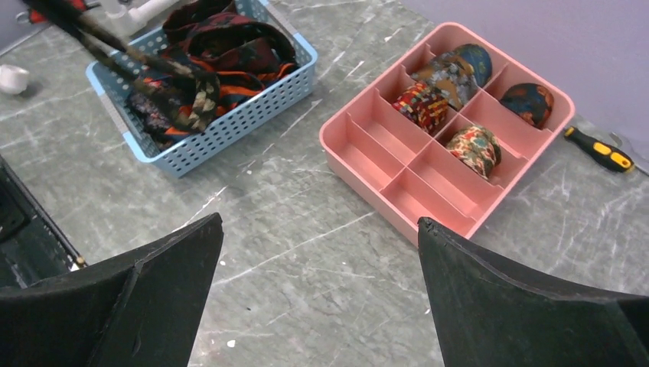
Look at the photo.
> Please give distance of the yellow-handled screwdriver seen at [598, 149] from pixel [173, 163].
25 inches.
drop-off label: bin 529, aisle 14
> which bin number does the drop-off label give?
bin 529
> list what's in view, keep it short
blue basket, patterned fabric, pink divided box, rolled fabric pieces, screwdriver, black gripper fingers
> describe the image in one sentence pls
A wrist-camera view of a grey speckled surface with a blue basket of dark patterned fabric, a pink divided box holding rolled fabric pieces, and a yellow and black screwdriver off to the right.
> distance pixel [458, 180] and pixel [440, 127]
3 inches.
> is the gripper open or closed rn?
The gripper is open.
